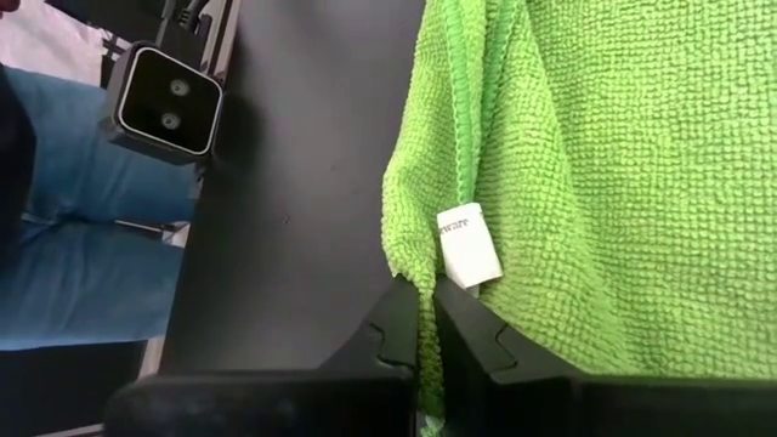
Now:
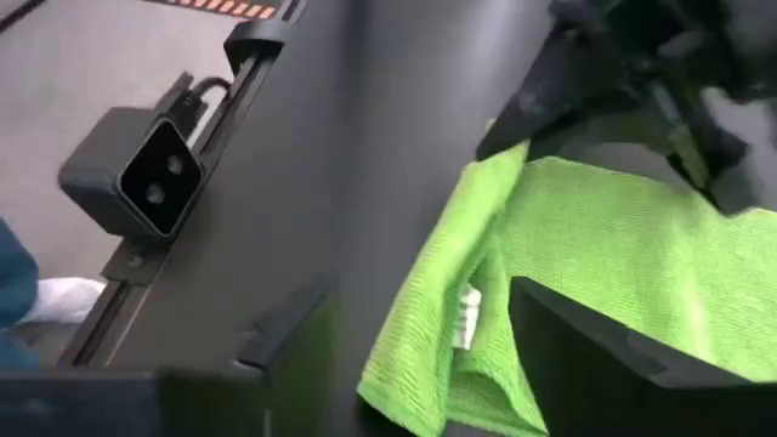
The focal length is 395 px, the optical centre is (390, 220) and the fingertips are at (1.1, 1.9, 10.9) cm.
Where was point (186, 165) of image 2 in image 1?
[193, 85]
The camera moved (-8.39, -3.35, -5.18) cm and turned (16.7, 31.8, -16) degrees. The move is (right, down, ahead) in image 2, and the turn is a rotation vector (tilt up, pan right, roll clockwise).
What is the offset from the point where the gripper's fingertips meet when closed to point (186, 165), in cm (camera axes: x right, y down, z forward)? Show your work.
In image 1: (193, 85)
Lens distortion: small
Corrected for the turn = (193, 85) rotated by (-16.7, -31.8, 16) degrees = (-121, 56)
Disparity in x = -121 - 186 = -307 px
Pixels from centre = -121 - 390 = -511 px
Depth = (focal length · move right - pixels from centre · move ahead) / disparity = (395 · (-8.39) - (-511) · (-5.18)) / (-307) = (-3314.05 - 2646.98) / (-307) = -5961.03 / (-307) = 19.4 cm
Right of the camera = (x - centre x) · depth / focal length = (186 - 390) · 19.4 / 395 = -10.0 cm
Down from the camera = (y - centre y) · depth / focal length = (165 - 220) · 19.4 / 395 = -2.7 cm
Offset = (right, down, depth) - fingertips = (-10.0, -2.7, 19.4) - (1.1, 1.9, 10.9) = (-11.1, -4.6, 8.5) cm
If I closed now, would that point be between the fingertips? no
